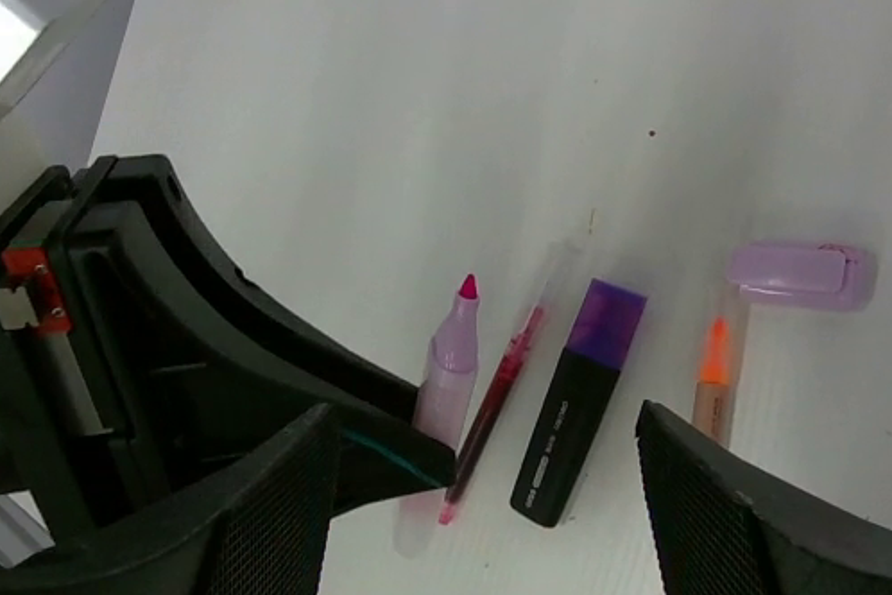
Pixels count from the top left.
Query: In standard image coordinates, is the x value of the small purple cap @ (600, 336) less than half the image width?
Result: no
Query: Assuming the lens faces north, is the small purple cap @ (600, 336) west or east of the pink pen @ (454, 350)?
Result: east
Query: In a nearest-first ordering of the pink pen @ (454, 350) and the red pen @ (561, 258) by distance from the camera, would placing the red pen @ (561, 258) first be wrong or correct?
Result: wrong
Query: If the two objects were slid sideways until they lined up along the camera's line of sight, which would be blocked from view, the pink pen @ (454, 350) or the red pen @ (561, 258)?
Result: the red pen
